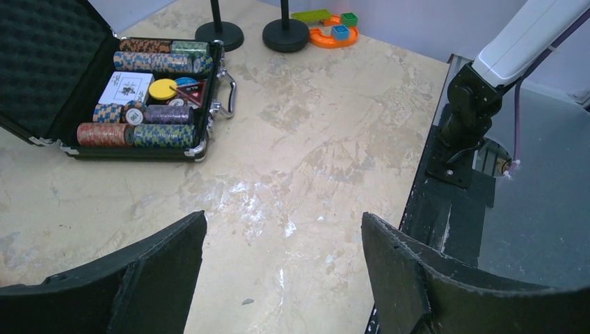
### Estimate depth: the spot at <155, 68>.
Roughly 22.0 in.

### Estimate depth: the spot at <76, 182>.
Roughly 17.3 in.

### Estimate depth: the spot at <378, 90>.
Roughly 24.6 in.

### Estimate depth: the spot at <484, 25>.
Roughly 25.4 in.

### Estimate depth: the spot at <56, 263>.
Roughly 14.6 in.

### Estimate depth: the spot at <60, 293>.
Roughly 2.3 in.

